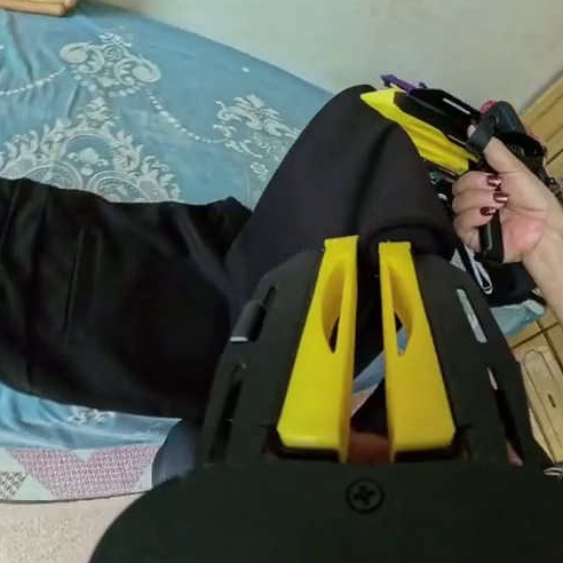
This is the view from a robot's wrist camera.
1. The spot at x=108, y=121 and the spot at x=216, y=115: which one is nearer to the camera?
the spot at x=108, y=121
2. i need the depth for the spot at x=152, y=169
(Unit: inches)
29.7 inches
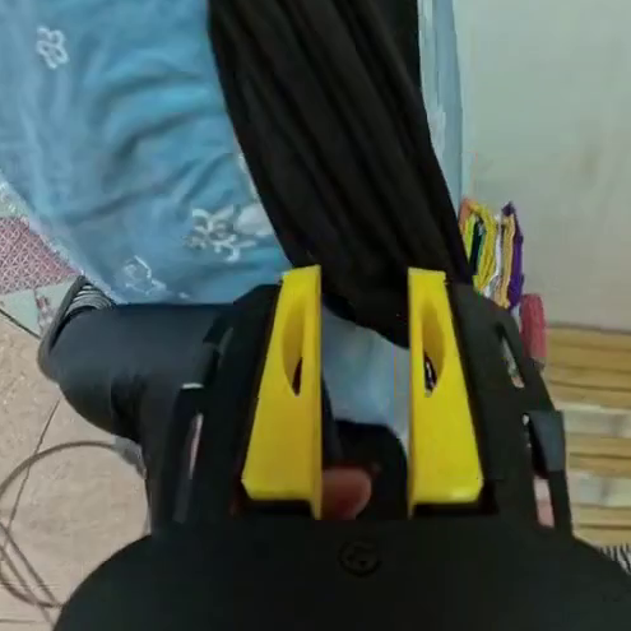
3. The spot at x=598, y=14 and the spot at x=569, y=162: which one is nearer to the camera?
the spot at x=598, y=14
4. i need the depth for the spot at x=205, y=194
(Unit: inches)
12.7 inches
